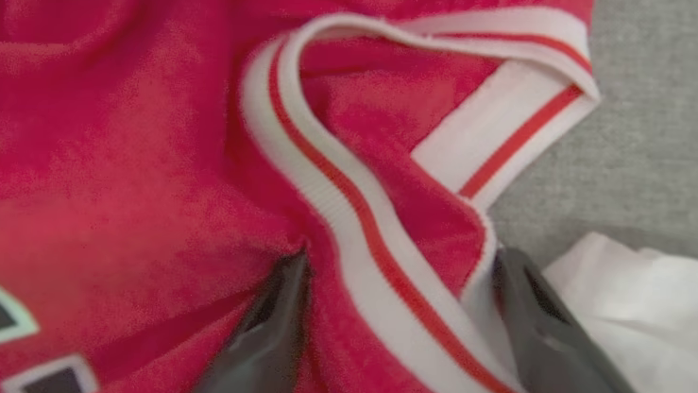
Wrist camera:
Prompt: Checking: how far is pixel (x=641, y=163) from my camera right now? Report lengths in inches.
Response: 4.8 inches

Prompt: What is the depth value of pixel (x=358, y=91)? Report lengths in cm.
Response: 12.2 centimetres

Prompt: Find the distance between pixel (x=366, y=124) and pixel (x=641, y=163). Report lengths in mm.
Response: 78 millimetres

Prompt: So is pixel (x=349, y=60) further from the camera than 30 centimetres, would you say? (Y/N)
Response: N

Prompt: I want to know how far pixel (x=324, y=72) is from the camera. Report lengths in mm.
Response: 125 millimetres

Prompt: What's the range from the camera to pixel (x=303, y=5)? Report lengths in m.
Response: 0.122 metres

